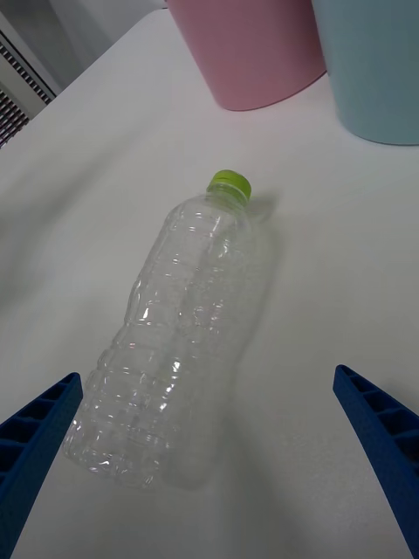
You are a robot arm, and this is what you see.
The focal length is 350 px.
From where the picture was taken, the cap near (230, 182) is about 9.5 in away.
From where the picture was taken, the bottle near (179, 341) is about 7.7 in away.
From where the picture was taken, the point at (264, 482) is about 6.8 in away.
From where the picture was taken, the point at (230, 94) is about 13.9 in away.
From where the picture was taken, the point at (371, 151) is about 10.0 in away.
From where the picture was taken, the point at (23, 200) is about 20.2 in away.
